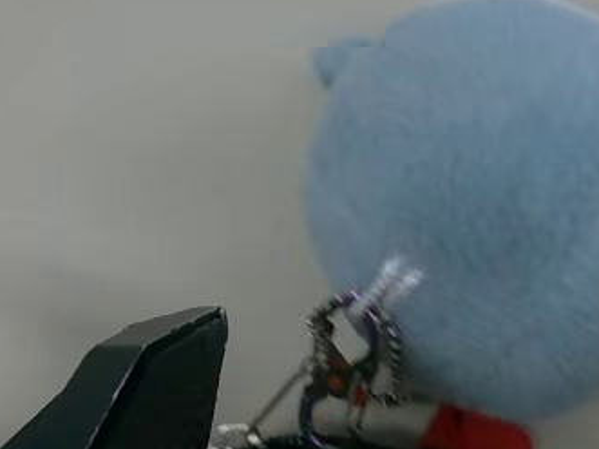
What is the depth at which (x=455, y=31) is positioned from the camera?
129mm

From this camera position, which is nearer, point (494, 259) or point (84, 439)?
point (84, 439)

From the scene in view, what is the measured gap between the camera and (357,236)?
12.8 cm

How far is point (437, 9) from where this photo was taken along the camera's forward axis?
0.136 meters

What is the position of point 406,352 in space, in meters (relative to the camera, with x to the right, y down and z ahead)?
(0.020, 0.023, 0.128)

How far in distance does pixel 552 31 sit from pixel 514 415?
69 millimetres

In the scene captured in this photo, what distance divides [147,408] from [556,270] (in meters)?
0.070

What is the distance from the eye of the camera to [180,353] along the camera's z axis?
0.086 meters

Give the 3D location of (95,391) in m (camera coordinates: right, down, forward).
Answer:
(-0.020, 0.017, 0.073)

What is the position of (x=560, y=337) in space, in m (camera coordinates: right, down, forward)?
(0.043, 0.019, 0.115)

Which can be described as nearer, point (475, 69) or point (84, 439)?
point (84, 439)

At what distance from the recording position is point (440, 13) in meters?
0.134

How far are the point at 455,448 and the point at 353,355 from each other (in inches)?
1.19

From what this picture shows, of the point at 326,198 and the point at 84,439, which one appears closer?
the point at 84,439

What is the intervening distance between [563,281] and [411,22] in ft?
0.188

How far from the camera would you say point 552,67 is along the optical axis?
118 mm

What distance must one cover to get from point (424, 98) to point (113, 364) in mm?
73

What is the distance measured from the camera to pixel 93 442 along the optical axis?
66 mm

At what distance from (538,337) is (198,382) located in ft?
0.189

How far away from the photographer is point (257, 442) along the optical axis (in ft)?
0.536

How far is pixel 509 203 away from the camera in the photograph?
115 mm
